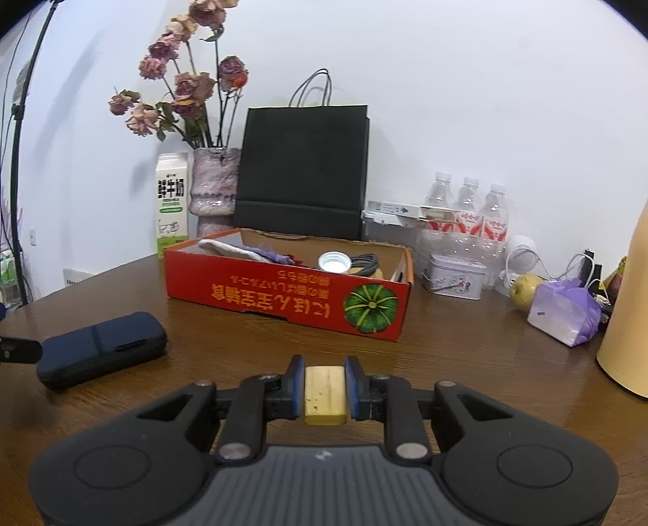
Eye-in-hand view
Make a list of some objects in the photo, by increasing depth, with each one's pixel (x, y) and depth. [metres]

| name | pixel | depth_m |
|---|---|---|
| dark blue case | [70, 359] | 0.187 |
| red cardboard box | [307, 295] | 0.338 |
| purple tissue pack | [565, 310] | 0.343 |
| dried pink rose | [233, 74] | 0.427 |
| dried pink rose | [199, 88] | 0.433 |
| dried pink rose | [150, 68] | 0.435 |
| yellow pear | [522, 290] | 0.439 |
| dried pink rose | [142, 120] | 0.445 |
| dried pink rose | [191, 108] | 0.455 |
| dried pink rose | [119, 103] | 0.479 |
| black paper bag | [303, 170] | 0.531 |
| clear plastic bottle | [495, 211] | 0.536 |
| clear plastic bottle | [491, 253] | 0.550 |
| clear plastic bottle | [431, 240] | 0.560 |
| clear plastic bottle | [440, 195] | 0.567 |

